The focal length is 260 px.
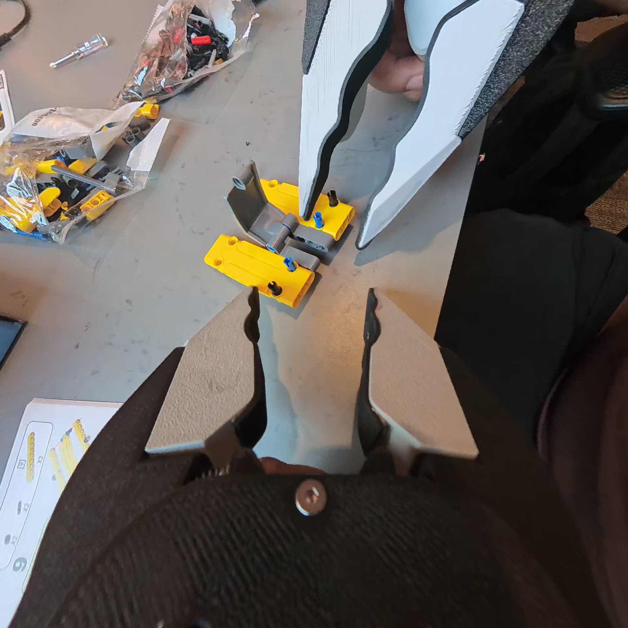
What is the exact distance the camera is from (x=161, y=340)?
0.545 feet

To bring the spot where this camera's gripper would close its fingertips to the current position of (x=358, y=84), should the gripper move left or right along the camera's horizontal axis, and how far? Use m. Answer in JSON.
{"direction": "right", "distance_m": 0.022}

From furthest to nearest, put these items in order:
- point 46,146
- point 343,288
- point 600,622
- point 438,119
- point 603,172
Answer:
point 603,172
point 46,146
point 343,288
point 438,119
point 600,622

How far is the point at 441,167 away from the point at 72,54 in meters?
0.366

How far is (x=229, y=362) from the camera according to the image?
8.5 cm

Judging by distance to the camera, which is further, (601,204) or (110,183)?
(601,204)

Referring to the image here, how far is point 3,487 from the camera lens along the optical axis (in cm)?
15.1

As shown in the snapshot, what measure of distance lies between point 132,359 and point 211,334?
4.08 inches

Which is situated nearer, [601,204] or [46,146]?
[46,146]

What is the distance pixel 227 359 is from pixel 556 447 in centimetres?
25.2

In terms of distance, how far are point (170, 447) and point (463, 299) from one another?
0.259m

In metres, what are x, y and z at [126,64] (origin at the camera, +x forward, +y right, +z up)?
(0.250, -0.178, 0.236)

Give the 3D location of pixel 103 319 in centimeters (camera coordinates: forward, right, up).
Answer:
(17.6, -14.0, -0.4)

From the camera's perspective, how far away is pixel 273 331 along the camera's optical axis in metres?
0.158

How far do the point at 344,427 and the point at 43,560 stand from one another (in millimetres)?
114

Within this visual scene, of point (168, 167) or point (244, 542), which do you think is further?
point (168, 167)

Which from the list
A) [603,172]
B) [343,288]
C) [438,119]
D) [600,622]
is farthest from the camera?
[603,172]

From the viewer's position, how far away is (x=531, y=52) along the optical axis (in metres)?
0.094

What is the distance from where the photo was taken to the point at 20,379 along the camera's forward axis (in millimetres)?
171

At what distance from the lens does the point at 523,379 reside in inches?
8.75

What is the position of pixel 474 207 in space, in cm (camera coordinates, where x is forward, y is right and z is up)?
(72.5, 44.0, 29.4)

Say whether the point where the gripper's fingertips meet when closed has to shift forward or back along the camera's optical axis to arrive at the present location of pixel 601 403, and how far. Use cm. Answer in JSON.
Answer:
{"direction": "forward", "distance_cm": 2.6}

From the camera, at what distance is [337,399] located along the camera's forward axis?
0.143 metres

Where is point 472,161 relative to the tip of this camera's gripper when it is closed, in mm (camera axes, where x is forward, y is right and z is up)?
(20, 104, 85)

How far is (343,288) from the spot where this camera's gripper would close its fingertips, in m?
0.020

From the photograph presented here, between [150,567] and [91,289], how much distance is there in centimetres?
20.0

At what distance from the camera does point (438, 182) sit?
17.1 centimetres
